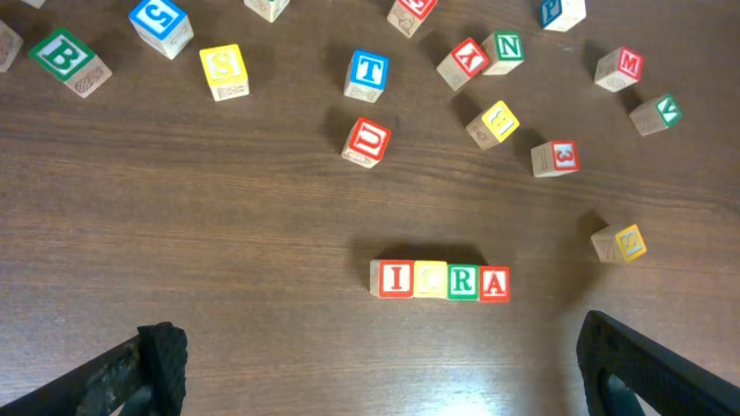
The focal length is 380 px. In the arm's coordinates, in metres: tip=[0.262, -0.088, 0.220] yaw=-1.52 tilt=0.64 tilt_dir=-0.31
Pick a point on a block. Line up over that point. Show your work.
Block: pixel (60, 53)
Where the gripper would land: (299, 284)
Gap right in the picture ~ -0.176 m
Gap up in the picture ~ 0.165 m
Picture right, in the arm's axes = (cos(yaw), sin(yaw)) = (cos(-1.52), sin(-1.52)) = (0.051, -0.999)
Picture up, in the arm's axes = (-sin(yaw), cos(yaw)) = (0.999, 0.051)
Move = gap right * picture right + gap up * picture up = -0.176 * (0.051, -0.999) + 0.165 * (0.999, 0.051) = (0.156, 0.184) m
Goal = tip + move = (0.262, -0.088) + (0.156, 0.184) = (0.418, 0.096) m
Length of the move = sqrt(0.156**2 + 0.184**2) = 0.241 m
Lined up before moving (within 0.02 m)? 0.241 >= 0.02, so no
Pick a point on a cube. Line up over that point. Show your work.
Cube: pixel (224, 68)
Where the gripper would land: (299, 284)
Gap right in the picture ~ -0.066 m
Gap up in the picture ~ 0.169 m
Picture right, in the arm's axes = (cos(yaw), sin(yaw)) = (cos(-1.52), sin(-1.52)) = (0.051, -0.999)
Picture up, in the arm's axes = (-sin(yaw), cos(yaw)) = (0.999, 0.051)
Move = gap right * picture right + gap up * picture up = -0.066 * (0.051, -0.999) + 0.169 * (0.999, 0.051) = (0.165, 0.075) m
Goal = tip + move = (0.262, -0.088) + (0.165, 0.075) = (0.427, -0.013) m
Length of the move = sqrt(0.165**2 + 0.075**2) = 0.181 m
Lined up before moving (within 0.02 m)? 0.181 >= 0.02, so no
